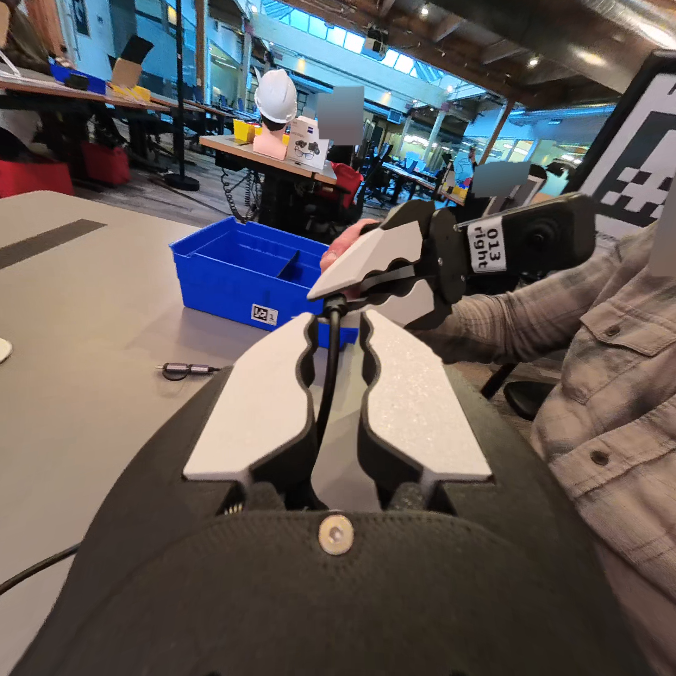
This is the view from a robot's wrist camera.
Camera-to-spot at (357, 320) range?
A) 157 mm
B) 78 mm
A)
How far is it from the spot at (414, 181) over to the spot at (584, 492)?
A) 5493 mm
B) 3502 mm
A)
The spot at (414, 181) — depth?
A) 2186 mm
B) 7206 mm
C) 3253 mm
D) 4842 mm
D)
What's the distance from my viewpoint to the spot at (129, 207)?
A) 1253 mm
B) 2450 mm
B)
As seen in the photo, which lies farther from the camera: the spot at (178, 609) or the spot at (584, 492)?
A) the spot at (178, 609)
B) the spot at (584, 492)
B)
Would the spot at (31, 438) be more than 120 mm from the camera in this shot?
A) Yes
B) No
A)
